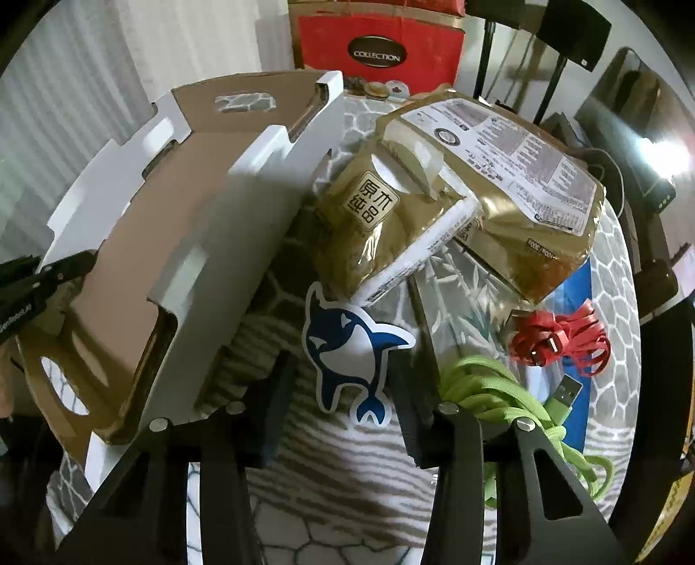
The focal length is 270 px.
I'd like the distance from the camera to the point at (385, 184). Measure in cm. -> 11.0cm
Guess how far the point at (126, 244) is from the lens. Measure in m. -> 0.159m
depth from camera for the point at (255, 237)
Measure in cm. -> 11.7cm
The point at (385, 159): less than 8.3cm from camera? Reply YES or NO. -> NO
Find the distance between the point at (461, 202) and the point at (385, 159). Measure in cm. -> 3.9cm
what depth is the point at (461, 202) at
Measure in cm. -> 9.5cm
